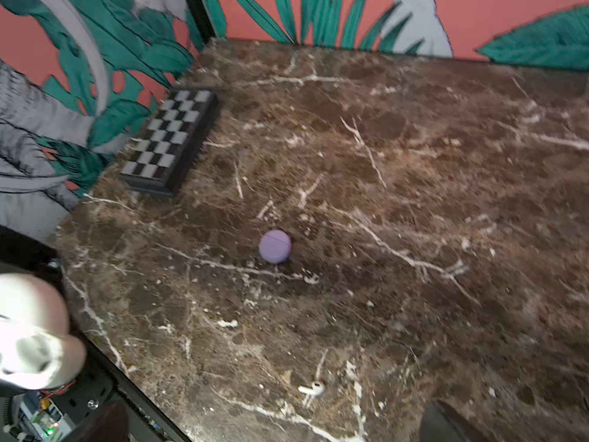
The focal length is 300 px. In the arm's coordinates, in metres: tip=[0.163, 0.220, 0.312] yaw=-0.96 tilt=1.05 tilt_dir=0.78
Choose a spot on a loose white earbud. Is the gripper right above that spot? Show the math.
Loose white earbud: at (311, 389)
Where the gripper would land: (347, 439)
Gap right in the image ~ -0.037 m
Gap up in the image ~ 0.049 m
Image right, in the arm's axes = (cos(yaw), sin(yaw)) = (cos(-0.96), sin(-0.96)) = (0.574, -0.819)
Image up, in the arm's axes = (-sin(yaw), cos(yaw)) = (0.819, 0.574)
Move = gap right * image right + gap up * image up = -0.037 * (0.574, -0.819) + 0.049 * (0.819, 0.574) = (0.019, 0.058) m
Goal = tip + move = (0.163, 0.220) + (0.019, 0.058) = (0.182, 0.278) m
Length of the move = sqrt(0.019**2 + 0.058**2) = 0.061 m
Lined up (within 0.02 m)? 0.061 >= 0.02, so no
